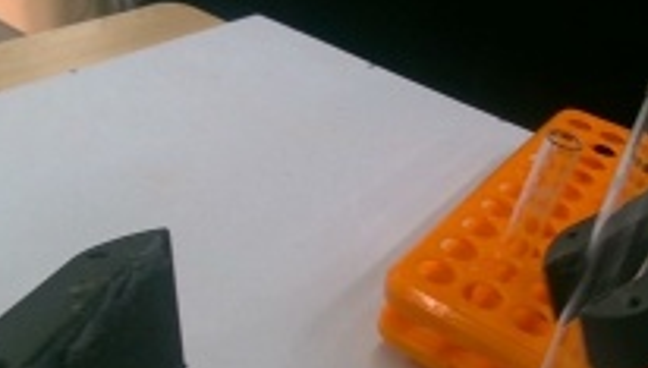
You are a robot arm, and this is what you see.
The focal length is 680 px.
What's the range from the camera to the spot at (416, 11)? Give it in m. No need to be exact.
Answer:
1.24
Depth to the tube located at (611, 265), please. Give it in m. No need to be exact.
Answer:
0.15
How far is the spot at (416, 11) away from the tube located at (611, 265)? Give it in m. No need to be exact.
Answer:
1.15
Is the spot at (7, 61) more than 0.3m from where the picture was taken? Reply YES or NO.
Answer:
YES.
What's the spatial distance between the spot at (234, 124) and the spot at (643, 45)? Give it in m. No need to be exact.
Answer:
0.74
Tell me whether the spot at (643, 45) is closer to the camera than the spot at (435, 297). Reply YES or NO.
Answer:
NO.
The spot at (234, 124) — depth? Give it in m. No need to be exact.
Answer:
0.47
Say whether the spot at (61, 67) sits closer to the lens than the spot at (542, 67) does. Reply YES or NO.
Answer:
YES.
